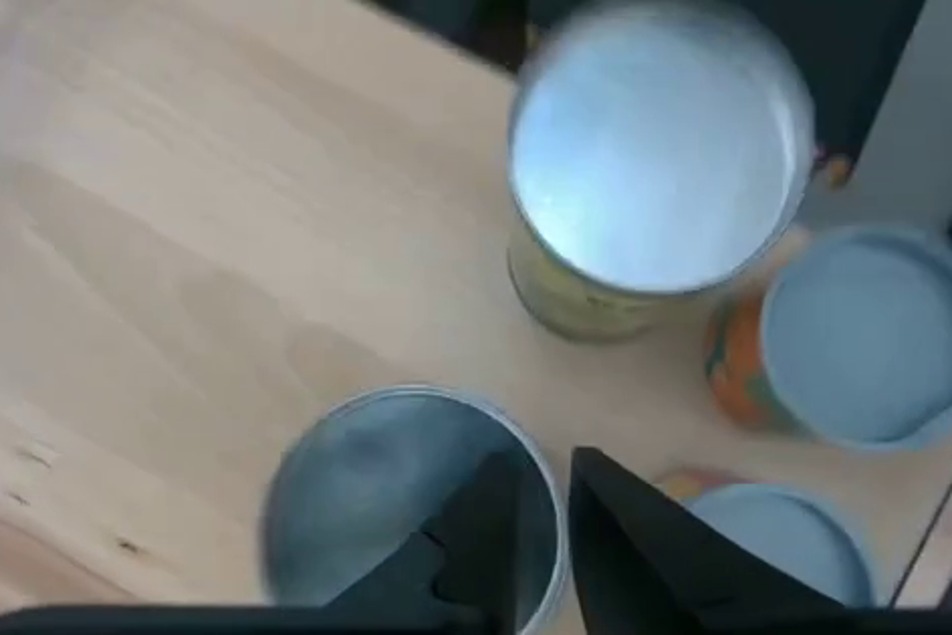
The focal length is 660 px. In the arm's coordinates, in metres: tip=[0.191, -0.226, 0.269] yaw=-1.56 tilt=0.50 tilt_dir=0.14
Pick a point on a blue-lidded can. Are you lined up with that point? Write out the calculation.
Blue-lidded can: at (878, 333)
Where the gripper would land: (536, 468)
Offset right in the picture ≈ 0.096 m
Offset up in the picture ≈ 0.038 m
Picture right, in the arm's axes = (cos(yaw), sin(yaw)) = (cos(-1.56), sin(-1.56)) = (0.011, -1.000)
Picture up, in the arm's axes = (-sin(yaw), cos(yaw)) = (1.000, 0.011)
Move = offset right × picture right + offset up × picture up = 0.096 × (0.011, -1.000) + 0.038 × (1.000, 0.011) = (0.039, -0.096) m
New position = tip + move = (0.191, -0.226) + (0.039, -0.096) = (0.230, -0.322) m
Length of the move = √(0.039² + (-0.096)²) = 0.104 m
Lined up (within 0.02 m)? 0.104 ≥ 0.02, so no
